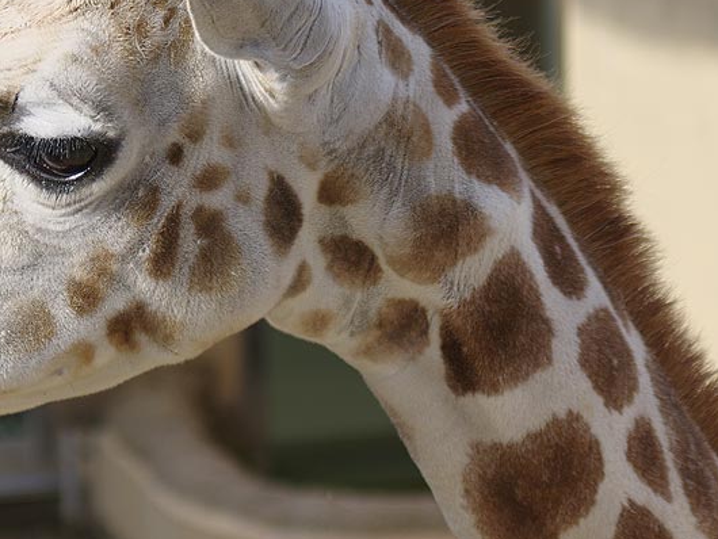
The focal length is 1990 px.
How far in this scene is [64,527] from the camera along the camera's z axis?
26.1 feet

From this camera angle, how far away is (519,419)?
201 cm

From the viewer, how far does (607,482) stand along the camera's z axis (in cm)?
204

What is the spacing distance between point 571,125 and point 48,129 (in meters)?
0.59

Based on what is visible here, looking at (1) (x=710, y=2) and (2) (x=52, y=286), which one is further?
(1) (x=710, y=2)

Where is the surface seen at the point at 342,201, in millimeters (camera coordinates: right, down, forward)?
(-17, -67, 1965)

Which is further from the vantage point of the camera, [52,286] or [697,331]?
[697,331]

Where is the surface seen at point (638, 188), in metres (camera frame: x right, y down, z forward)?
(0.64, -0.18, 4.57)

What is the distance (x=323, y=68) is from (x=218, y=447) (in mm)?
5737

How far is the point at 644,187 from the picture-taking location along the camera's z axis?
4614 millimetres

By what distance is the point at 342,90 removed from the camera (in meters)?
1.92

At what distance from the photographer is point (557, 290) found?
205 cm

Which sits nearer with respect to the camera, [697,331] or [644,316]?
[644,316]

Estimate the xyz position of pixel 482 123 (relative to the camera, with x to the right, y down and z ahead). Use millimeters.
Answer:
(128, -150, 2053)

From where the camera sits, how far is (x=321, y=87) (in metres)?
1.90

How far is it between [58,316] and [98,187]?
13 cm

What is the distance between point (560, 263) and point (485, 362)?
5.8 inches

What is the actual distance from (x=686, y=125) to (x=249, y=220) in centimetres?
267

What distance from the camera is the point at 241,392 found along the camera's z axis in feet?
25.4

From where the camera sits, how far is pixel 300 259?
77.3 inches

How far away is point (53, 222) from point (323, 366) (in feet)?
19.3
